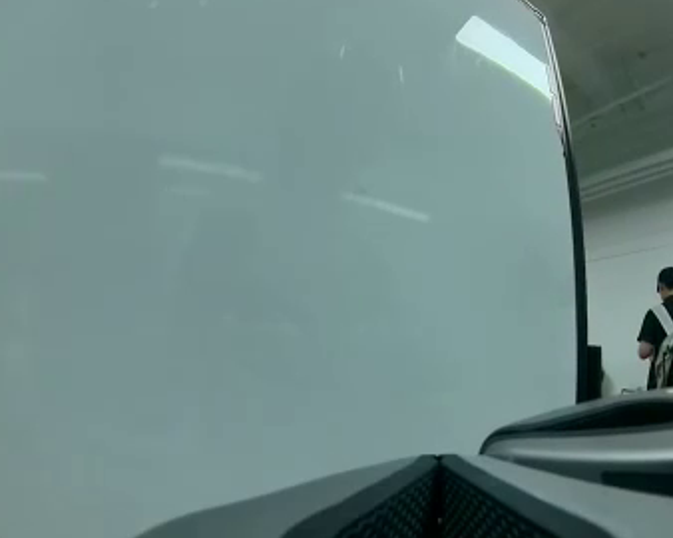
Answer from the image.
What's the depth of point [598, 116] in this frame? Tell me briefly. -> 214.8 centimetres or so.
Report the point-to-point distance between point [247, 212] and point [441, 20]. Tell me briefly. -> 26.0 centimetres
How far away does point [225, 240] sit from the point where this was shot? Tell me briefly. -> About 17.3 centimetres from the camera.
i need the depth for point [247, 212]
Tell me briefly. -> 17.8 centimetres.
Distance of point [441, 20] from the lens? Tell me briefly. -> Approximately 23.9 centimetres.
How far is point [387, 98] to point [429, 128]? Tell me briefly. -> About 3.9 centimetres.
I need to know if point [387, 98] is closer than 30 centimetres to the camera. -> yes
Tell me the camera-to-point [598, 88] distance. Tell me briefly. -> Looks like 196.8 centimetres.
